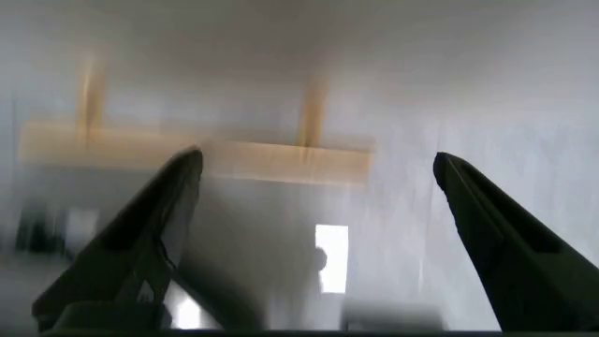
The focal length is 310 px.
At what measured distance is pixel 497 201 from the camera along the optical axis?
0.10 m
